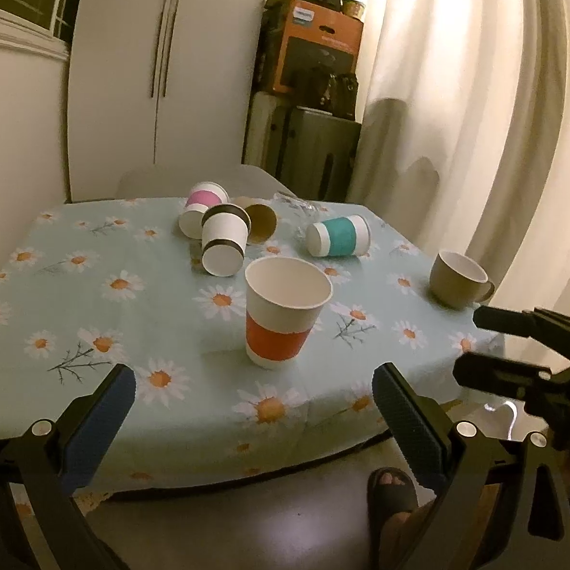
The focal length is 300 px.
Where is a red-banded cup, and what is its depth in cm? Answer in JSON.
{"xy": [287, 293], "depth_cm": 24.6}
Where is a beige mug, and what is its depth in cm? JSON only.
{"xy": [461, 282], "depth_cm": 37.4}
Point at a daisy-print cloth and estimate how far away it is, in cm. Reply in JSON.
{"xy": [103, 284], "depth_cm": 34.3}
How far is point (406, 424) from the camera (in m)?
0.081
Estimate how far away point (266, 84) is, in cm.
126.0
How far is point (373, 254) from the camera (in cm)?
51.9
